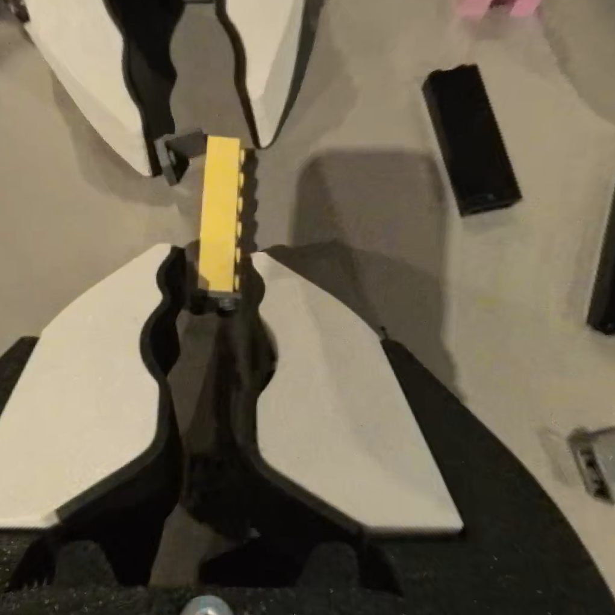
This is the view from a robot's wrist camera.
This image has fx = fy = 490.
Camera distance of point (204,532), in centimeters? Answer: 14.6 cm.
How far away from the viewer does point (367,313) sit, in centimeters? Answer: 16.2 cm.
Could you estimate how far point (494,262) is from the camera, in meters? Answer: 0.169 m.
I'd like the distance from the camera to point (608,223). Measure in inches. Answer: 6.9 in.
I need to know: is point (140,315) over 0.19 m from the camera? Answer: No.
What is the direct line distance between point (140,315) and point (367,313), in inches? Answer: 3.4 in.
